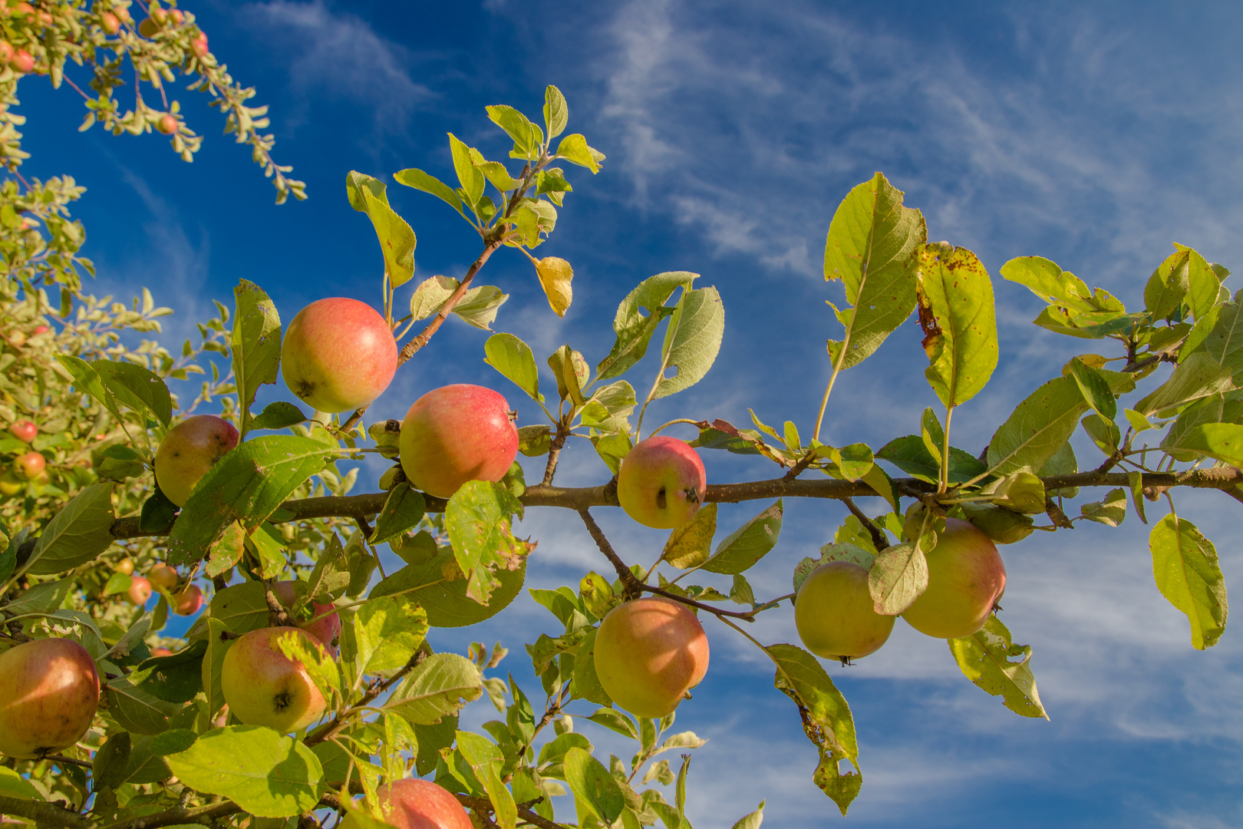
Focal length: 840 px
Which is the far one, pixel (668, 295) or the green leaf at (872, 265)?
pixel (668, 295)
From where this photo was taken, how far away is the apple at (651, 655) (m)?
0.425 m
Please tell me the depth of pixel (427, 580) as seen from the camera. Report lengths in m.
0.423 m
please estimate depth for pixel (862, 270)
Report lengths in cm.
41.0 cm
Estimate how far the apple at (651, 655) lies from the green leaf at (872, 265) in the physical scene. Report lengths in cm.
22.2 cm
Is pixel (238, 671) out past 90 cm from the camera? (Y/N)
N
